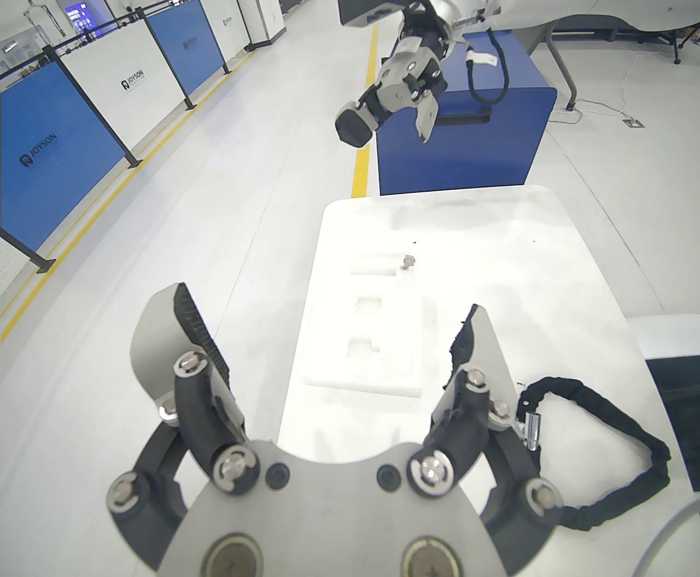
The key at <407, 263> and the lock at <602, 409>: which one is nearer to the camera? the lock
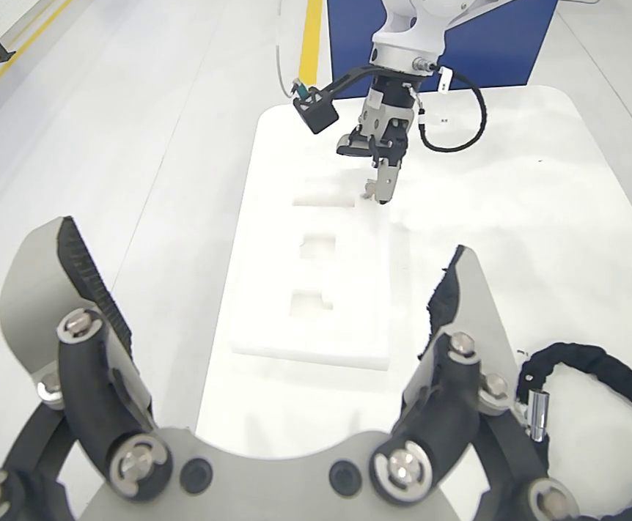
The lock at <630, 423> and the spot at <486, 163>: which one is nearer to the camera? the lock at <630, 423>
